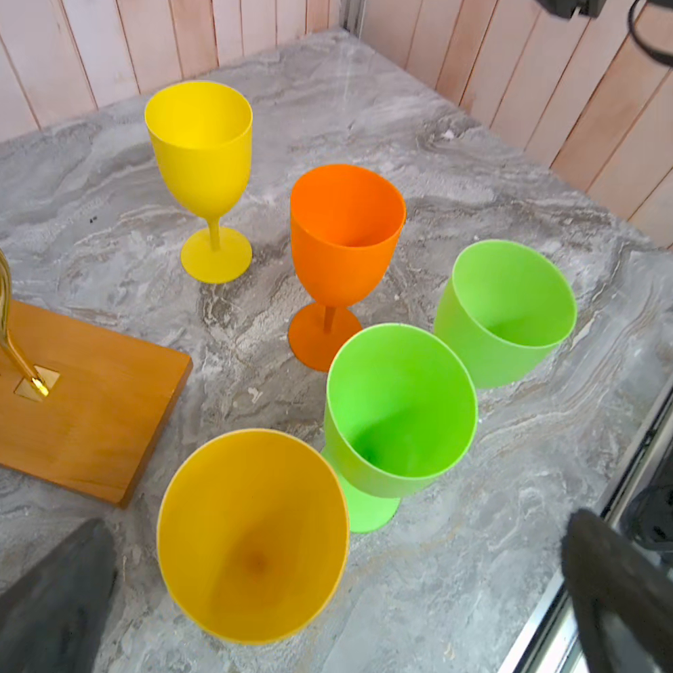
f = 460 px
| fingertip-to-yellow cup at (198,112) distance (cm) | 37 |
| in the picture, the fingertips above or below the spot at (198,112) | below |
